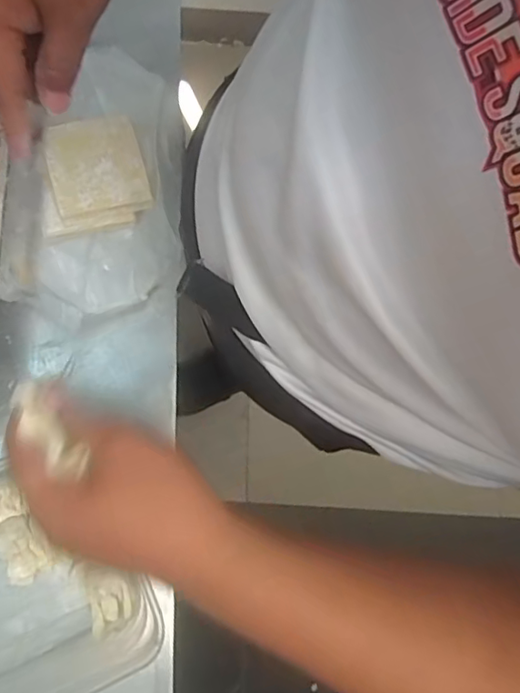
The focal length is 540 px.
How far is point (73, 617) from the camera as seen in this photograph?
0.456 meters

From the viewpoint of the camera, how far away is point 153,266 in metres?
0.465

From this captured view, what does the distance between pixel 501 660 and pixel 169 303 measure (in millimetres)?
321

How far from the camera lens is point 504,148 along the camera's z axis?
19.1 cm

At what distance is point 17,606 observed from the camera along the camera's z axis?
17.43 inches

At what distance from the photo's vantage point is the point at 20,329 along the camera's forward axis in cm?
46.0

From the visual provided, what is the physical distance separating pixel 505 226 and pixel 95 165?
1.181 feet

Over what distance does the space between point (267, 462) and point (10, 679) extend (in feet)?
3.155

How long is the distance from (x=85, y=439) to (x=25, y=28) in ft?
0.749

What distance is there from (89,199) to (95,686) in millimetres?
360

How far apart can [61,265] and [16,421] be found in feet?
0.663

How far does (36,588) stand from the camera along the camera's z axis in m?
0.445

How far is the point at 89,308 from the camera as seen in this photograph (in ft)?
1.511

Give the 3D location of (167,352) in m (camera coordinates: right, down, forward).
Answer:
(-0.089, 0.000, 0.495)

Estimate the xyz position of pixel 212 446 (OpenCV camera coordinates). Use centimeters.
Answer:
(-13.2, 21.7, 135.3)

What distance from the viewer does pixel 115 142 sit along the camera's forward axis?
45.8 cm

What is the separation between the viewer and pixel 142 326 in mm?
489

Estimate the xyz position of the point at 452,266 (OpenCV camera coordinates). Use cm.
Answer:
(6.6, -3.2, 21.3)
